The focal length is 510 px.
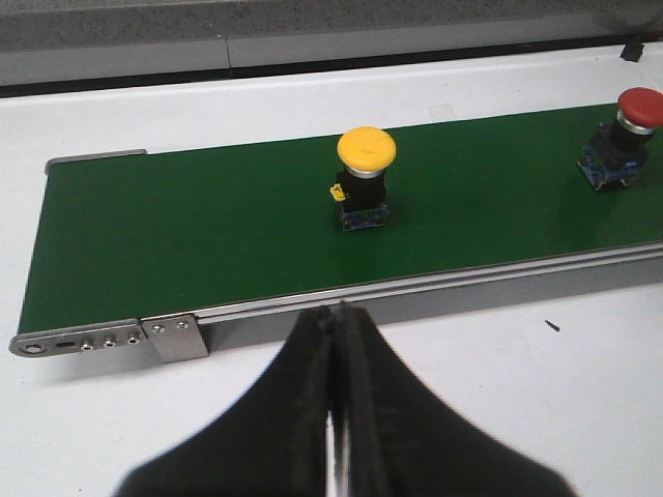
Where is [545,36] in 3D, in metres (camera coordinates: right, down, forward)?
(0.260, -0.233, 0.628)

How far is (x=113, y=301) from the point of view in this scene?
0.340m

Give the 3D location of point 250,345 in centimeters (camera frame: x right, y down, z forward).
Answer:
(-6.5, 9.3, 40.2)

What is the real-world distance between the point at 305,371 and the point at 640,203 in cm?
41.0

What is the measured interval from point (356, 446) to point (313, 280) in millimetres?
294

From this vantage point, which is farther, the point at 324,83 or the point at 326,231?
the point at 324,83

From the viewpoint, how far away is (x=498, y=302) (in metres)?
0.431

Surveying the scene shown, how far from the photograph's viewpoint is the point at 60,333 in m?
0.324

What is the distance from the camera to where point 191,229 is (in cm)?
37.7

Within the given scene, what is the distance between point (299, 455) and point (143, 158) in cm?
39.7

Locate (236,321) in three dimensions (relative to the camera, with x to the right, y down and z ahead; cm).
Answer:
(-7.7, 7.6, 41.3)

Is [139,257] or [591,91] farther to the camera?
[591,91]

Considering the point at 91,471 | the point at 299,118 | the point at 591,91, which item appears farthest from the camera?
the point at 591,91

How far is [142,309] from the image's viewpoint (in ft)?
1.106

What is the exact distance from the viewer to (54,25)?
495mm

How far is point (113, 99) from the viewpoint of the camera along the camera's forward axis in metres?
0.557

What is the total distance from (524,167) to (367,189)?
0.158 metres

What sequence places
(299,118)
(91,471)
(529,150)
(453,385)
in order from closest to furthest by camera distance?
(91,471) → (453,385) → (529,150) → (299,118)

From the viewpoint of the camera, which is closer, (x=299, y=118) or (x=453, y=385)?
(x=453, y=385)

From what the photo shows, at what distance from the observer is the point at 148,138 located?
52.6cm

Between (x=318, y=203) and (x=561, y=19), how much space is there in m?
0.417

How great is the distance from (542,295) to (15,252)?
1.486 feet

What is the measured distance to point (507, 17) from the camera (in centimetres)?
58.7
